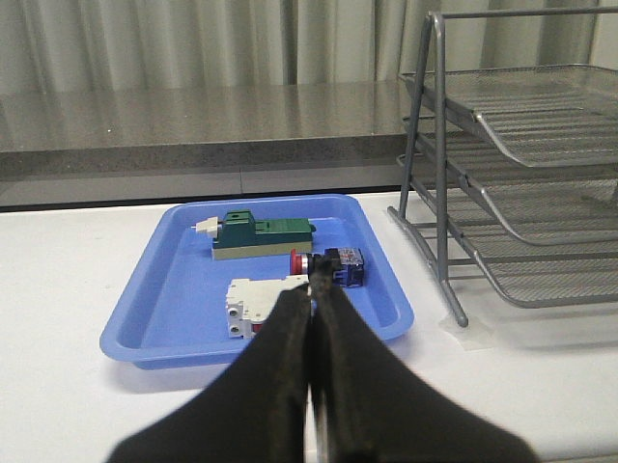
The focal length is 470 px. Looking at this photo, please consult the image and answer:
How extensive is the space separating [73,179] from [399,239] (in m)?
0.496

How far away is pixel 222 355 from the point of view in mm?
381

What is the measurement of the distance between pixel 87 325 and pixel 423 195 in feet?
1.283

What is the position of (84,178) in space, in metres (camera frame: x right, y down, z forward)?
(-0.344, -0.048, 0.727)

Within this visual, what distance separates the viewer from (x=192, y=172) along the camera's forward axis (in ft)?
2.420

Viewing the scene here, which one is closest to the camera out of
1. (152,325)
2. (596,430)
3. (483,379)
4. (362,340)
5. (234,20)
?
(362,340)

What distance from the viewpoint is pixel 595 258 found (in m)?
0.507

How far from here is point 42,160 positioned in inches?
27.83

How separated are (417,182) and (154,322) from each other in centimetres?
34.9

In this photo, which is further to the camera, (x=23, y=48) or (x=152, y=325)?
(x=23, y=48)

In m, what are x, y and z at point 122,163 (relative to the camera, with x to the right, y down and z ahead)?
(-0.284, -0.071, 0.719)

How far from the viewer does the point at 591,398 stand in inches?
13.94

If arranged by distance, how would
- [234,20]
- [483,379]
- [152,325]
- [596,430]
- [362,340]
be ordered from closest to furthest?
[362,340], [596,430], [483,379], [152,325], [234,20]

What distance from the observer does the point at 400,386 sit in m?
0.074

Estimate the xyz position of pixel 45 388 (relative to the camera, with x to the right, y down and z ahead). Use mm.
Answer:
(-213, 144, 385)

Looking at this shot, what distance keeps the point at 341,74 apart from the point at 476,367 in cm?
105.0

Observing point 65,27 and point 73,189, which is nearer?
point 73,189

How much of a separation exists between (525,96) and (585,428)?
0.456 m

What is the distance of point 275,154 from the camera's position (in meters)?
0.733

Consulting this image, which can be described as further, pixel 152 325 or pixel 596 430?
pixel 152 325

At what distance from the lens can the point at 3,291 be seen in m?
0.525

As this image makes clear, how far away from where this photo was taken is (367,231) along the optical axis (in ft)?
1.850

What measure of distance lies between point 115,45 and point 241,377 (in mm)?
1352
